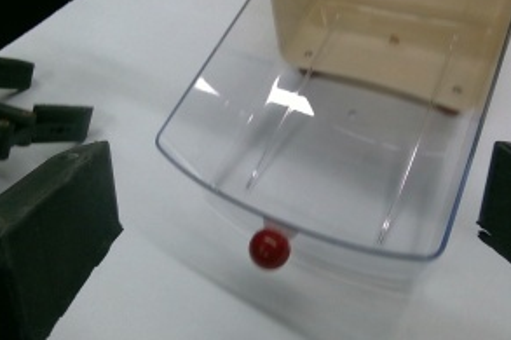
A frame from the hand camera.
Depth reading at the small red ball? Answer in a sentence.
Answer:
Relative to the camera, the small red ball sits at a depth of 15.8 centimeters.
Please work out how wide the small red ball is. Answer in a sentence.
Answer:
A grasp on the small red ball requires a jaw opening of about 1.7 centimeters.
